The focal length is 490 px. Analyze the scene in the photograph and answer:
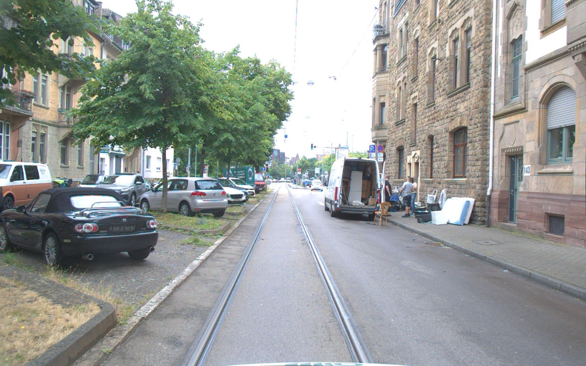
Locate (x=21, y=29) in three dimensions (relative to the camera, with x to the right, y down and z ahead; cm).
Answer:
(-295, -154, 526)

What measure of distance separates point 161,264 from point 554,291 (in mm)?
6515

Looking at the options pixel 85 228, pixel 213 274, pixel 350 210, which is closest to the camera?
pixel 85 228

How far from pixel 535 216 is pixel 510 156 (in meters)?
2.88

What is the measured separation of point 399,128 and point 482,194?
13781 millimetres

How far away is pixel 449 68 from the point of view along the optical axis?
2092 cm

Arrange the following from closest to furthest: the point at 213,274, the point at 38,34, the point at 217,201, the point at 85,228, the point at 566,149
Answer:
the point at 38,34, the point at 85,228, the point at 213,274, the point at 566,149, the point at 217,201

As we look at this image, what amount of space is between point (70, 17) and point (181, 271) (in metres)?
4.17

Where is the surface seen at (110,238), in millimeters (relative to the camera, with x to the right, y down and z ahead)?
(-2900, 855, 7624)

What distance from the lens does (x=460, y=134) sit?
20.8 metres

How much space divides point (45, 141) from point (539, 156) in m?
28.5

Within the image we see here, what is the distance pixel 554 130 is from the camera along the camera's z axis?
545 inches

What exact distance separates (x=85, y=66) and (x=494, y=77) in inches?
566

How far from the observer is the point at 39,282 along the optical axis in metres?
5.96

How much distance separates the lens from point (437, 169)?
72.6ft

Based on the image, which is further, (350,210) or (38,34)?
(350,210)

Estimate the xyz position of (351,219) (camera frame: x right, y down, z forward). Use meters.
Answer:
(2.29, 1.61, 21.17)

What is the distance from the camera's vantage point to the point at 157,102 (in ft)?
50.0

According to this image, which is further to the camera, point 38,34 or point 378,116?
point 378,116

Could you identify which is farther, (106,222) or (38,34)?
(106,222)

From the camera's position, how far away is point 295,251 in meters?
10.8

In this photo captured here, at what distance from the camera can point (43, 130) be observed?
30.5 meters

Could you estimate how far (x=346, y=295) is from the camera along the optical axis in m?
6.72
